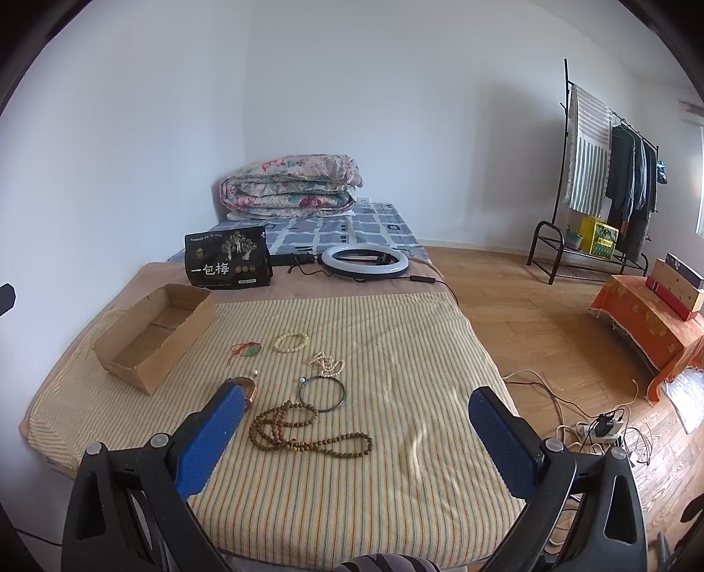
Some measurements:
Between the spot at column 212, row 361 and the spot at column 192, row 245, what's closest to the camera?
Answer:
the spot at column 212, row 361
Between the spot at column 242, row 280 and the spot at column 570, row 251, what's closest to the camera?
Answer:
the spot at column 242, row 280
Between the spot at column 497, row 354 and the spot at column 150, row 277, what's closest to the camera?
Answer:
the spot at column 150, row 277
How far does the camera sit from the spot at column 503, row 368, in cm?
Answer:
89.2 cm
